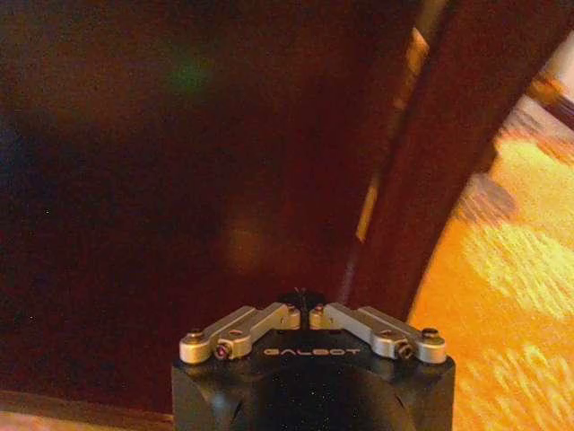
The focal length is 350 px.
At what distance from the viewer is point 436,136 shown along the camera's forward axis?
28.4cm

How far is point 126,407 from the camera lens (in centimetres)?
52.8

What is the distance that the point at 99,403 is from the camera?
20.74 inches

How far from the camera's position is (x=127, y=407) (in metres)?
0.53
